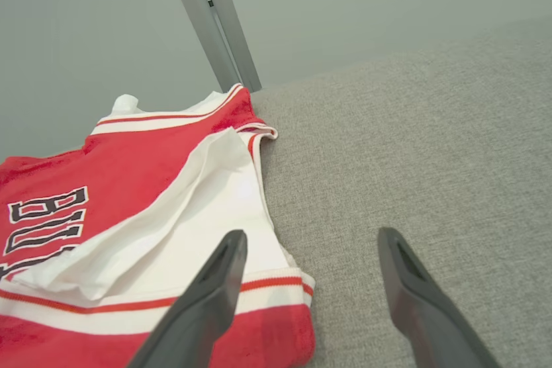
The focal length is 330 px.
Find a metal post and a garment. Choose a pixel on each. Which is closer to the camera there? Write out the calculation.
Metal post: at (214, 28), depth ≈ 54.3 cm
Garment: at (44, 240), depth ≈ 21.2 cm
Compare the depths: 21.2 < 54.3
Closer to the camera: garment
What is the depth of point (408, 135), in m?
0.210
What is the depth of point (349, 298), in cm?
14.1
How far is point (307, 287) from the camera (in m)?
0.137
